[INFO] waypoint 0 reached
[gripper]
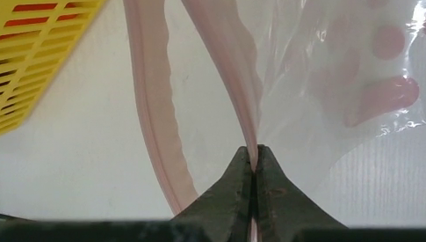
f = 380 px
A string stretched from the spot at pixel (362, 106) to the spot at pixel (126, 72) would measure 0.23 metres.
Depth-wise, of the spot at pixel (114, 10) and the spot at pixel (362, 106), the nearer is the spot at pixel (362, 106).
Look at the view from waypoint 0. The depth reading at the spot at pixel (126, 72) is 0.39 metres.
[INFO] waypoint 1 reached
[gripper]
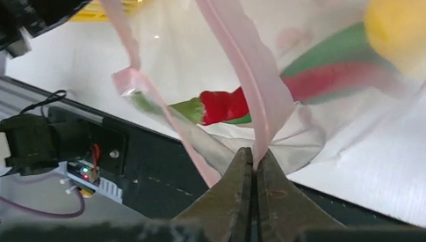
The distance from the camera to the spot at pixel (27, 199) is 0.79 metres.
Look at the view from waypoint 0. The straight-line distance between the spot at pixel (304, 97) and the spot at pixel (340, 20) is 0.07 metres.
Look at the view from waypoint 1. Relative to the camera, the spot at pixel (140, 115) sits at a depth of 0.59 metres.
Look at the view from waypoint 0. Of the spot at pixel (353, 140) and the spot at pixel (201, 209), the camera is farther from the spot at pixel (353, 140).
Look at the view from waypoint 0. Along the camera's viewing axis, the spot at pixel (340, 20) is 0.29 metres out.
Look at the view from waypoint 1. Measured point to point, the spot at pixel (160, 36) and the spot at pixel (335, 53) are 0.26 metres apart.
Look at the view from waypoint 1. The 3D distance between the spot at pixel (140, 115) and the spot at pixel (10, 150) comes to 0.18 metres.
